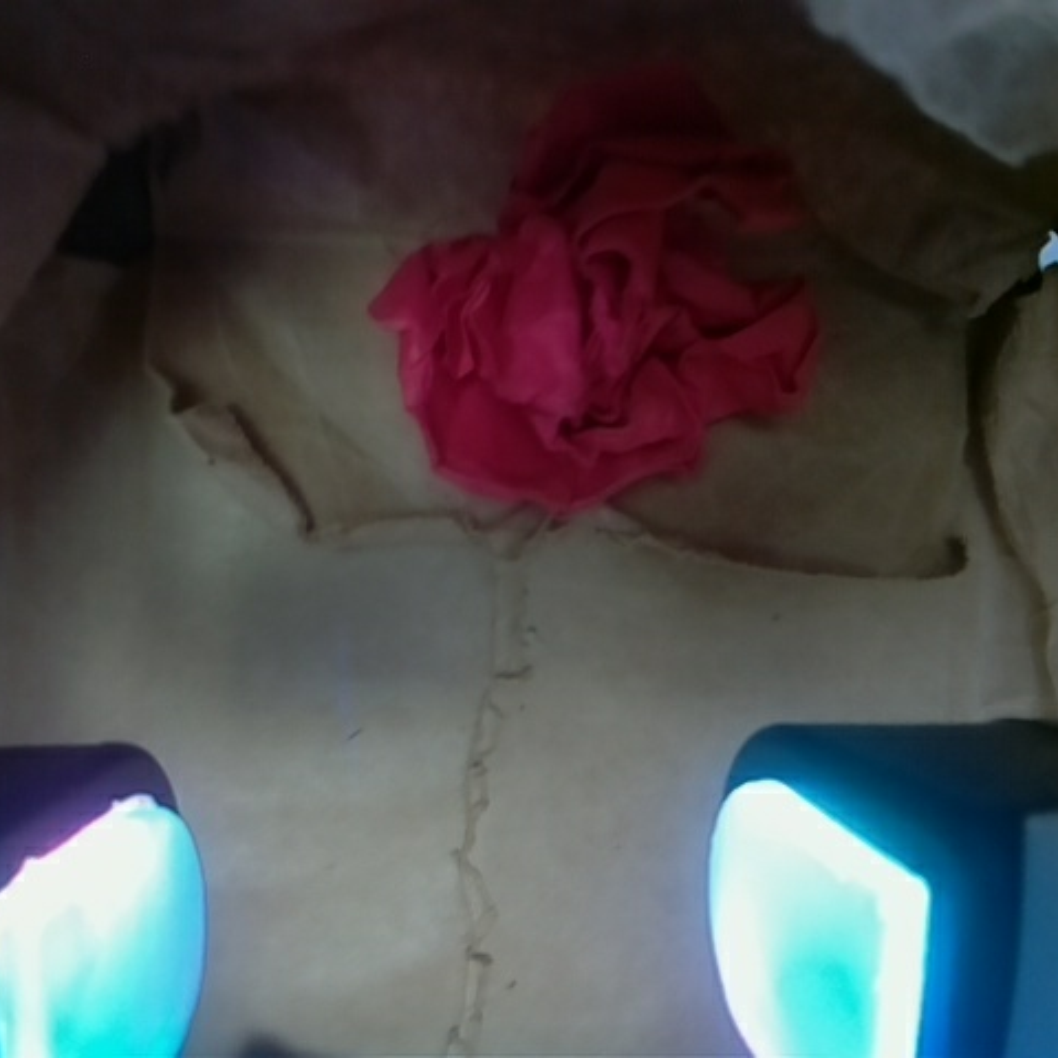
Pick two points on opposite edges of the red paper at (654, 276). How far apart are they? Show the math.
True size ~ 5.8 cm
Edges: (454, 483), (772, 155)
Size in pixels = sqrt((772 - 454)**2 + (483 - 155)**2) = 457 px
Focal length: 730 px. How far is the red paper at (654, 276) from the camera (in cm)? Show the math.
Depth = focal length * true size / size in pixels = 730 * 5.8 / 457 = 9.3 cm
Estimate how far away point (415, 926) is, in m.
0.13
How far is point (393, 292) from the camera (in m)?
0.10
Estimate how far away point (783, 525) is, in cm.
12.2
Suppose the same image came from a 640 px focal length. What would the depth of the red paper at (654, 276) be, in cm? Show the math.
Depth = focal length * true size / size in pixels = 640 * 5.8 / 457 = 8.1 cm
